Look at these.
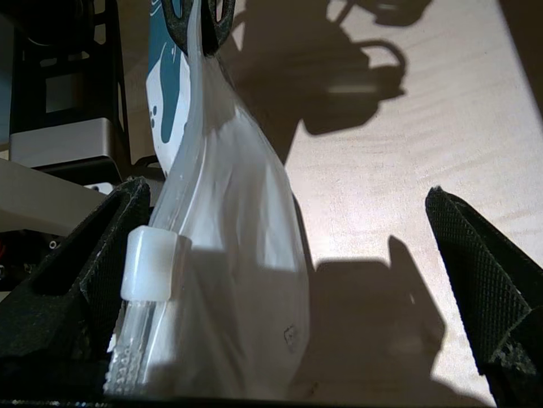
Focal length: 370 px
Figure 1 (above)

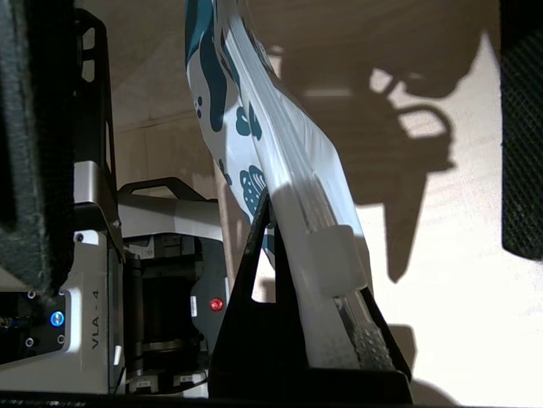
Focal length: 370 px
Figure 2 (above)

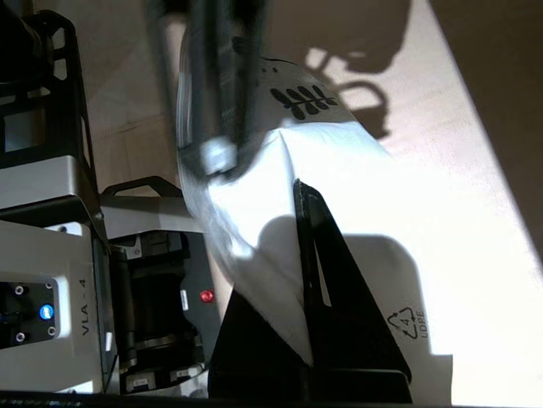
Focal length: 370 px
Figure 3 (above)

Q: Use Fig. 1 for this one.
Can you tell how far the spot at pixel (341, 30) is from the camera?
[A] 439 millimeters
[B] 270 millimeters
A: [B]
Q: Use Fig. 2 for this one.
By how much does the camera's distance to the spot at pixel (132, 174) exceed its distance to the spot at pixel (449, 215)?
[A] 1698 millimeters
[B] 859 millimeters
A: [B]
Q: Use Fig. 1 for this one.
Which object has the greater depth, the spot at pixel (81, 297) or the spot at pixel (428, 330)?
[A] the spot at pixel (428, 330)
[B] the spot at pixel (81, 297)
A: [A]
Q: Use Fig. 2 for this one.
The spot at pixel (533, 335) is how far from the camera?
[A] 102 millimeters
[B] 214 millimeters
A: [B]
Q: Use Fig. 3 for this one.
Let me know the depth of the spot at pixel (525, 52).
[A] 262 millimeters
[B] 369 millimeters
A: [A]
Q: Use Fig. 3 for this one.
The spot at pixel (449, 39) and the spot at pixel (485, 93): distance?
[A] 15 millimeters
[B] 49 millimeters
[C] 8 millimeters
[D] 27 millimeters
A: [B]
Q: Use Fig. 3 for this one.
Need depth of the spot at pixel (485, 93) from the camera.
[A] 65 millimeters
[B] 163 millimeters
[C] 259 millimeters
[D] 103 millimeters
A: [C]
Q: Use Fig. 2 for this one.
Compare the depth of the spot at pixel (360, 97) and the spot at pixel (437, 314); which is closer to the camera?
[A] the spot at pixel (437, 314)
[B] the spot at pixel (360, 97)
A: [A]
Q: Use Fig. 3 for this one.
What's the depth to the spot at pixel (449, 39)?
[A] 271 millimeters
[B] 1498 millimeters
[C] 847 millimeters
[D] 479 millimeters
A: [A]
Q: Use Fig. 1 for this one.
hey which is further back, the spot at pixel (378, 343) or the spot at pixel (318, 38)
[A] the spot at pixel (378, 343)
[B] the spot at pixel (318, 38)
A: [B]
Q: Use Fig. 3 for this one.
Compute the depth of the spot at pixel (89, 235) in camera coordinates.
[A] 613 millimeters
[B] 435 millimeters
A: [B]
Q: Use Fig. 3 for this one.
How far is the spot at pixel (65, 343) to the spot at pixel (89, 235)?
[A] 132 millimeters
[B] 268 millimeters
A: [A]
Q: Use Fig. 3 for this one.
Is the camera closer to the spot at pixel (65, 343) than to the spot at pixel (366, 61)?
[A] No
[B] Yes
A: [A]
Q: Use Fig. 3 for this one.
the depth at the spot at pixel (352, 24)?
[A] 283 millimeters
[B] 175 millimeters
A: [A]
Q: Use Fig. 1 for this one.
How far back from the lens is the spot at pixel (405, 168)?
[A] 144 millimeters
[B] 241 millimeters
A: [B]
